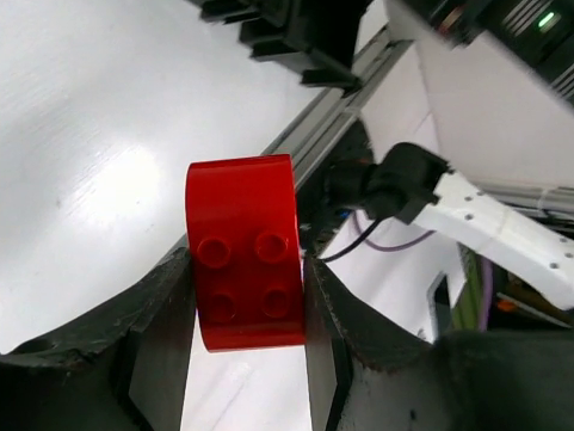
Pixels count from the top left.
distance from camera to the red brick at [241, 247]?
approximately 135 millimeters
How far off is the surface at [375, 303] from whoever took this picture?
approximately 799 millimeters
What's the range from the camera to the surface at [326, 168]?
approximately 621 millimeters
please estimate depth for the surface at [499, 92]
approximately 737 millimeters
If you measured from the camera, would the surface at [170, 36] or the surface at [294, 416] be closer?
the surface at [170, 36]
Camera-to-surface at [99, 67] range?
approximately 376 millimeters
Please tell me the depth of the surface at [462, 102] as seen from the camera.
approximately 785 millimeters
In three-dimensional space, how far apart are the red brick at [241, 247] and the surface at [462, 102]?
approximately 744 millimeters
